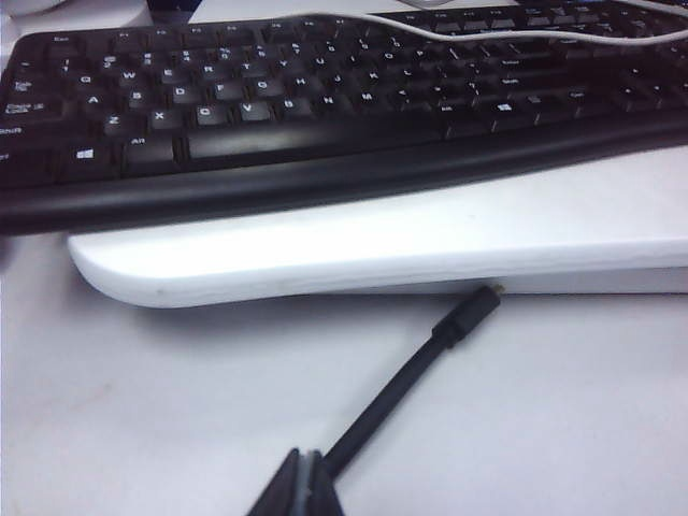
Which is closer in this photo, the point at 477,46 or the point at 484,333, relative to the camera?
the point at 484,333

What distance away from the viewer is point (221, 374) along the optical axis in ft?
0.690

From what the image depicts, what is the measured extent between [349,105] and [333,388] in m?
0.128

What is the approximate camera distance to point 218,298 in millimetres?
184

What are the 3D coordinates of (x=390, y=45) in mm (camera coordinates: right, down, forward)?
(21, -118, 270)

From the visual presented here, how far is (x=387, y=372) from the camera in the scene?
0.212m

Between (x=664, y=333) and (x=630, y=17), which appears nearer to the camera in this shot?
(x=664, y=333)

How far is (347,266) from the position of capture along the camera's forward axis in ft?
0.605

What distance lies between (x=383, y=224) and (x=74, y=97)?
6.00 inches

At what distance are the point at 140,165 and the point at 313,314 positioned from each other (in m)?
0.099

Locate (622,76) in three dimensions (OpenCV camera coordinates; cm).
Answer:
(14.3, -9.7, 26.0)

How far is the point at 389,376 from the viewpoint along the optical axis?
0.692 ft

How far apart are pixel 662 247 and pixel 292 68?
187 millimetres

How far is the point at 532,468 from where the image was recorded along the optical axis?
0.185 meters

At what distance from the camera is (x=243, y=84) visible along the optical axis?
0.235 m

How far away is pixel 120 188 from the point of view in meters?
0.186

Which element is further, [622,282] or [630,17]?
[630,17]
